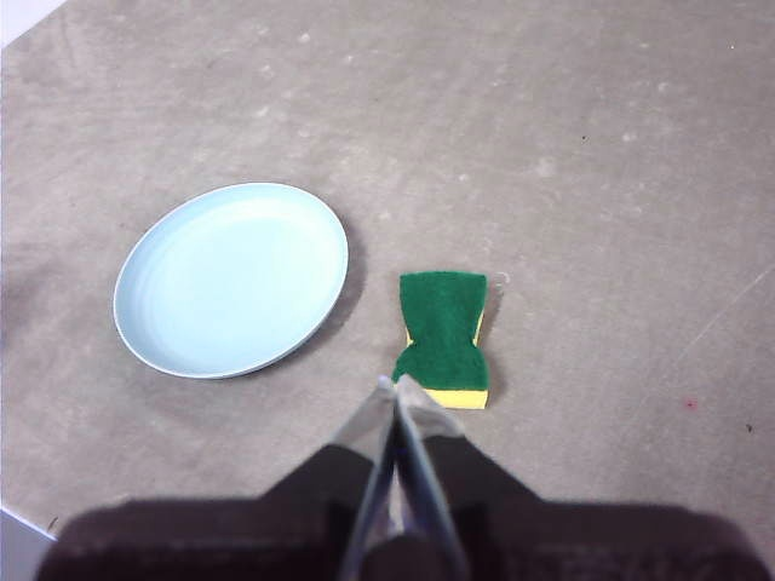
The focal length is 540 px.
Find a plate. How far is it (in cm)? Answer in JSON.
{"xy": [233, 279], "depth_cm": 48.2}
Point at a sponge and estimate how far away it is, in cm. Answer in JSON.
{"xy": [442, 303], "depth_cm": 40.5}
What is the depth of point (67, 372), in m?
0.46
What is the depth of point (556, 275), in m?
0.45
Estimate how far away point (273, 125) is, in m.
0.60
